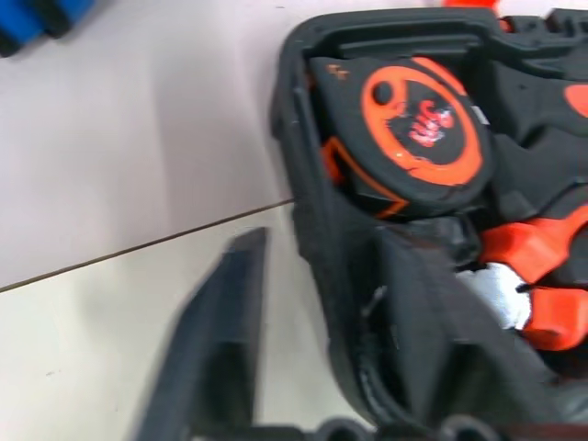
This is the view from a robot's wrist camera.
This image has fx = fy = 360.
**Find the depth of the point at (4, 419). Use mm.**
95 mm from the camera.

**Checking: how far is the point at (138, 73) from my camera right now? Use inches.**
Maybe 5.0 in.

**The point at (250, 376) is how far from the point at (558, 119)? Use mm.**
Around 150 mm.

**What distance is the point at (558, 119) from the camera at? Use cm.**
Somewhere near 14.0 cm.

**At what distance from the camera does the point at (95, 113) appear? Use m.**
0.119 m from the camera.

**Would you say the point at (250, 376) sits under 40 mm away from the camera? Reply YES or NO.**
NO.

